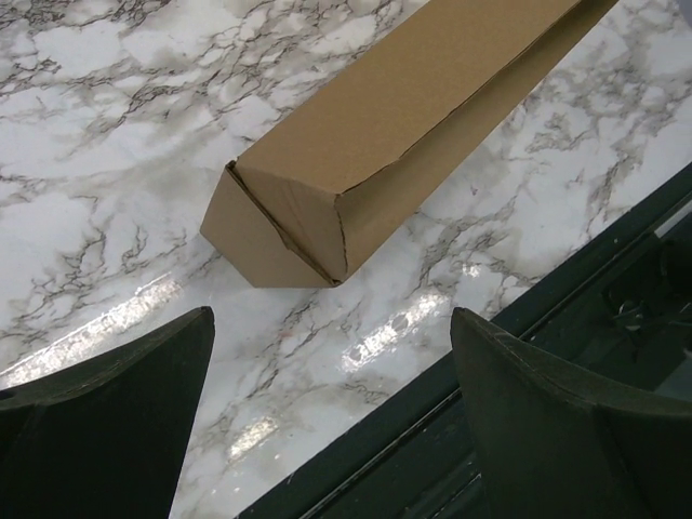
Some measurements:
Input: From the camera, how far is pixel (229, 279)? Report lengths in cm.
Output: 33 cm
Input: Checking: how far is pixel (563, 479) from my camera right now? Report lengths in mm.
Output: 73 mm
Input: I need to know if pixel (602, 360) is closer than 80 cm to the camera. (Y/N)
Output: Y
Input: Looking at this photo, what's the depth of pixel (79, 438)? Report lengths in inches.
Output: 3 in
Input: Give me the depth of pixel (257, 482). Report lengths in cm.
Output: 31 cm
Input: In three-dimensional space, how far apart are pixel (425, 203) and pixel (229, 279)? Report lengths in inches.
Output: 7 in
